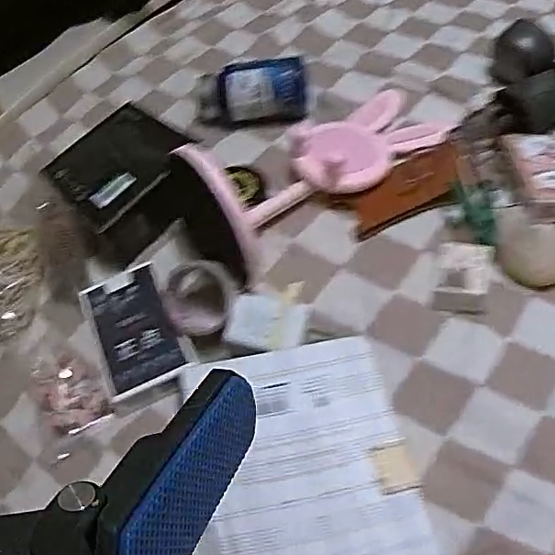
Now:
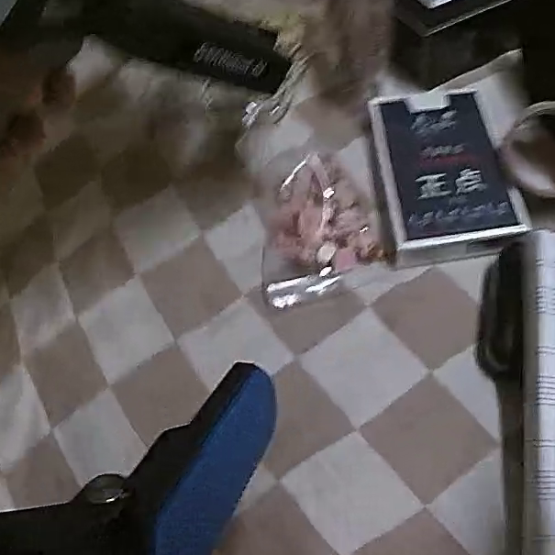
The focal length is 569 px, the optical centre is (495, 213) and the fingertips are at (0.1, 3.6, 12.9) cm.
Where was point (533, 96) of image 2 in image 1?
[199, 252]
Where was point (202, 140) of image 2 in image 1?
out of view
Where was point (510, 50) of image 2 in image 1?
[177, 218]
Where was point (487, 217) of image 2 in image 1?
[165, 363]
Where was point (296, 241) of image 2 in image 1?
[52, 413]
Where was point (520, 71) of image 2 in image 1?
[187, 233]
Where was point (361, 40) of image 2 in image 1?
[56, 251]
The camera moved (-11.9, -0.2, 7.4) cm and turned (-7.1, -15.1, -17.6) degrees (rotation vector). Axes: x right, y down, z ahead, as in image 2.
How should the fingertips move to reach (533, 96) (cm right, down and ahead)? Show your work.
Match in image 1: (199, 252)
Lens distortion: too large to triangulate
Estimated depth: about 31.2 cm
Right of the camera = (x - centre x) * depth / focal length = (533 - 495) * 31.2 / 569 = 2.1 cm
Down from the camera = (y - centre y) * depth / focal length = (96 - 213) * 31.2 / 569 = -6.4 cm
Offset = (right, down, depth) - fingertips = (2.1, -6.4, 31.2) - (0.1, 3.6, 12.9) = (2.0, -10.0, 18.3) cm
If I closed now, would that point be between the fingertips? no
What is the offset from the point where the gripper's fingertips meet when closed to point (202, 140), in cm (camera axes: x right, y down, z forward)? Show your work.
Match in image 1: out of view, so can't triangulate
Estimated depth: about 27.3 cm
Right of the camera: about -15.7 cm
Down from the camera: about -3.9 cm
Offset = (right, down, depth) - fingertips = (-15.7, -3.9, 27.3) - (0.1, 3.6, 12.9) = (-15.8, -7.5, 14.4) cm
If I closed now, would that point be between the fingertips? no
